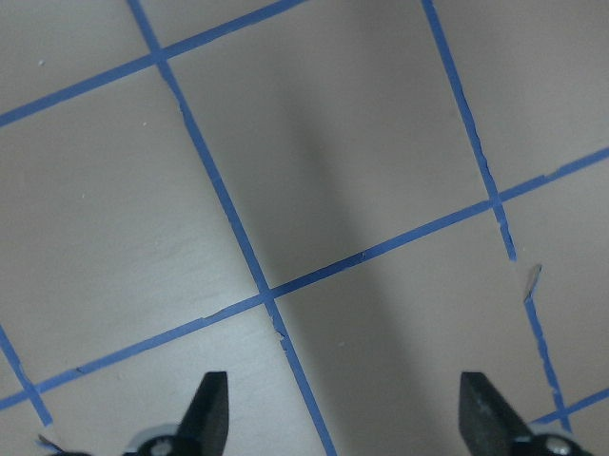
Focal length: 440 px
The distance between the lens and the spot at 337,76 is 413 millimetres.
The distance between the lens and the spot at 150,303 is 429 millimetres.
Looking through the camera, the spot at 396,95 is about 419 millimetres away.
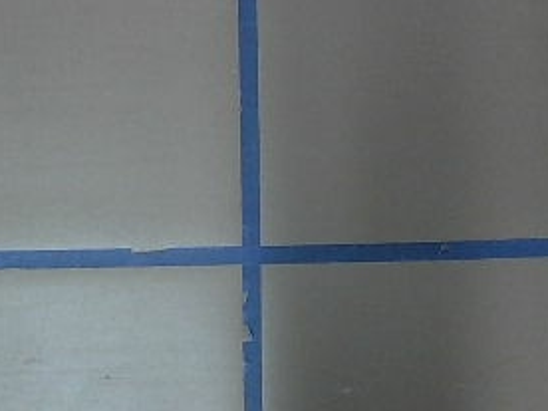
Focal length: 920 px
The distance between the lens and the spot at 70,340 is 489 millimetres.
The distance between the lens and the spot at 396,36 is 490 millimetres.
Looking through the camera, the spot at 406,149 is about 492 millimetres away.
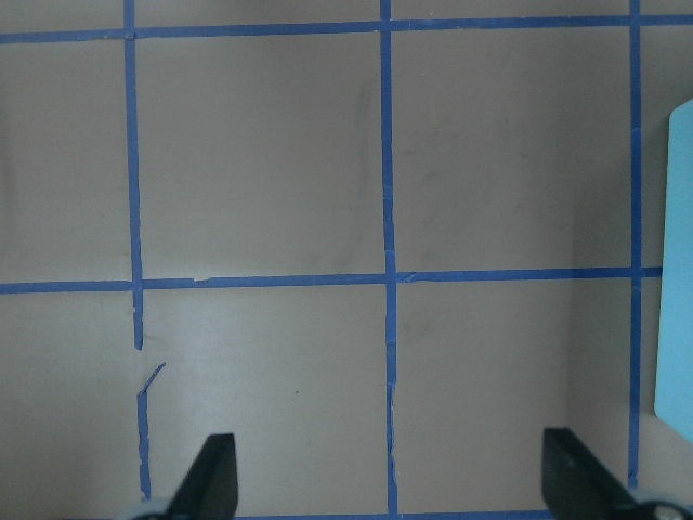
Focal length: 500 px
The distance between the lens and the spot at 382,270 is 485 millimetres.
The distance between the lens and the spot at 502,241 is 483 millimetres.
Looking through the camera, the spot at 470,412 is about 493 millimetres away.
